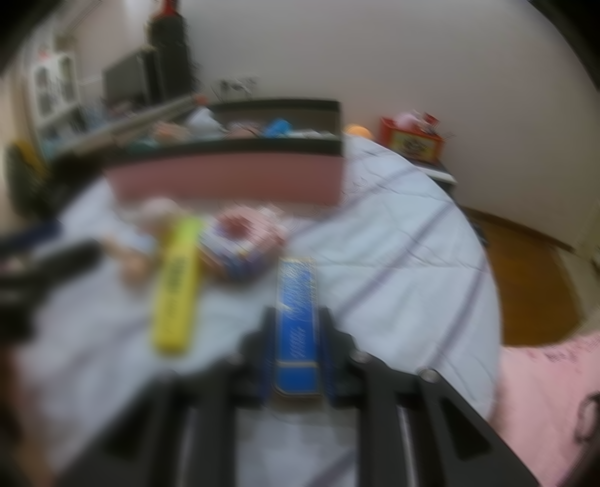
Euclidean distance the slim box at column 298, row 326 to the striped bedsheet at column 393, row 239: 0.101 m
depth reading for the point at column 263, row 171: 0.183 m
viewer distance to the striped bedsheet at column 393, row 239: 0.161 m
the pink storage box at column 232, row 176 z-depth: 0.191 m
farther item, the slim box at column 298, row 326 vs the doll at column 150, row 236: The doll
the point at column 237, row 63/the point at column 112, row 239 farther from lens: The point at column 237, row 63
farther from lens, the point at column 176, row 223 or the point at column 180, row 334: The point at column 176, row 223
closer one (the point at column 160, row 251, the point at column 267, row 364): The point at column 267, row 364
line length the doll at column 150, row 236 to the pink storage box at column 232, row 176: 0.088 m
